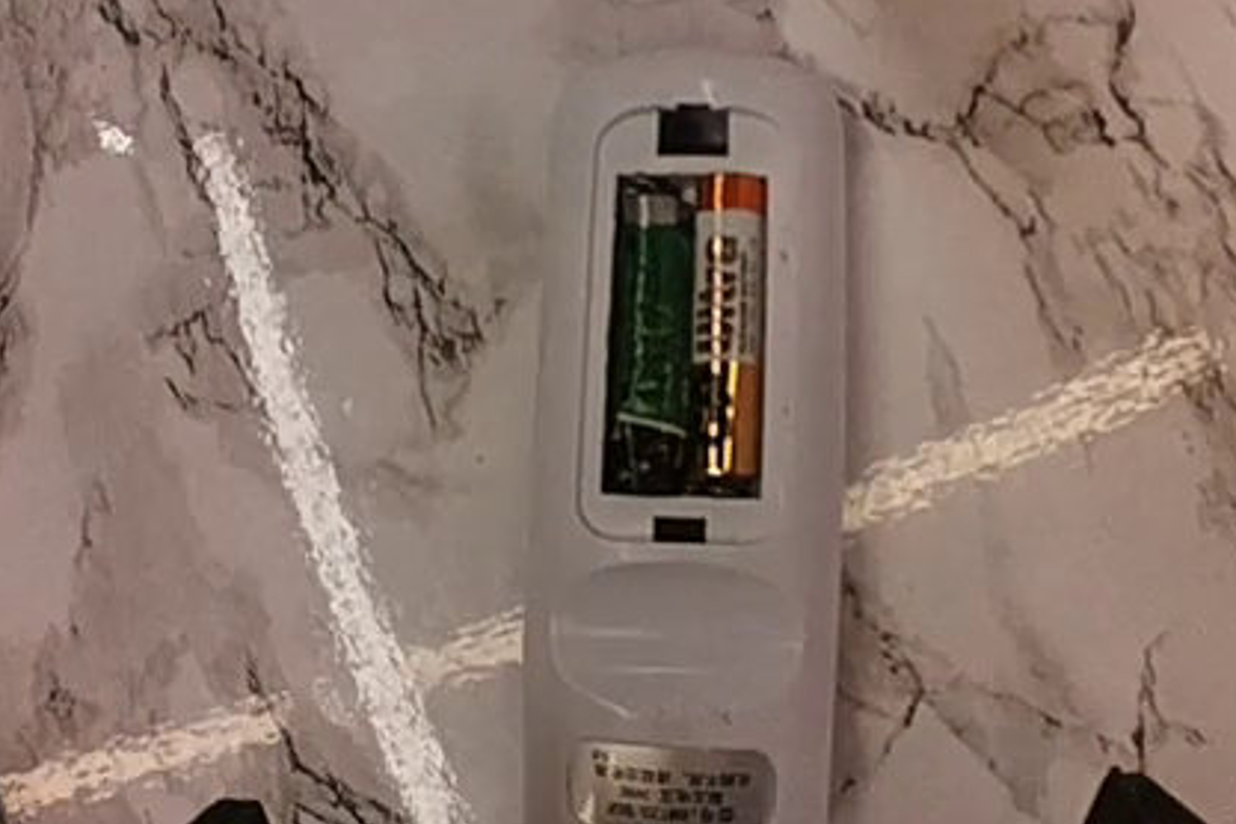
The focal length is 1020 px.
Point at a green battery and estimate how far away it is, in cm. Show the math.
Pixel: (647, 371)
Endpoints: (647, 494), (655, 183)
Apparent span = sqrt((655 - 647)^2 + (494 - 183)^2) = 311 px
Actual span: about 4.3 cm
Distance = focal length * actual span / apparent span = 1020 * 4.3 / 311 = 14.1 cm
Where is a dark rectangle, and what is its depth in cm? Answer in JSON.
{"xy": [695, 128], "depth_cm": 14.6}
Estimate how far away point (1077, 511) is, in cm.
15.0
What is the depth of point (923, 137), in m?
0.16
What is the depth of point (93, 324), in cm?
16.7
